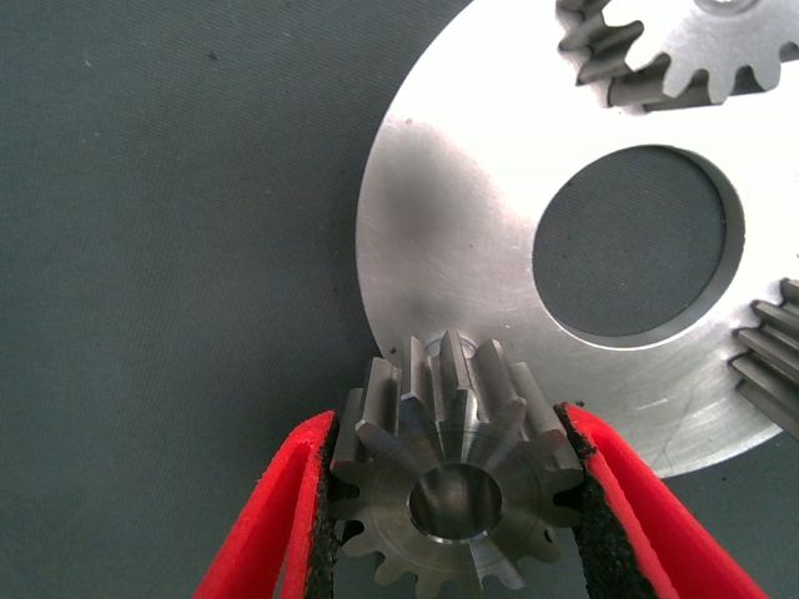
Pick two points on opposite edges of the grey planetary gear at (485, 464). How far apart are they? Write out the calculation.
True span ≈ 4.0 cm
Endpoints: (331, 464), (579, 464)
Span in the image = 579 - 331 = 248 px
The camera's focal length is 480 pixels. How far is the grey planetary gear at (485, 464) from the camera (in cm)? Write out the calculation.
Depth = focal length * true span / span in the image = 480 * 4.0 / 248 = 7.7 cm
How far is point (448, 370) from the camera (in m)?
0.086
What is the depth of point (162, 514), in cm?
14.7
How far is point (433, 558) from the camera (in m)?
0.084
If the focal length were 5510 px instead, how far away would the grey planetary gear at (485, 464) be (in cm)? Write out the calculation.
Depth = focal length * true span / span in the image = 5510 * 4.0 / 248 = 88.9 cm
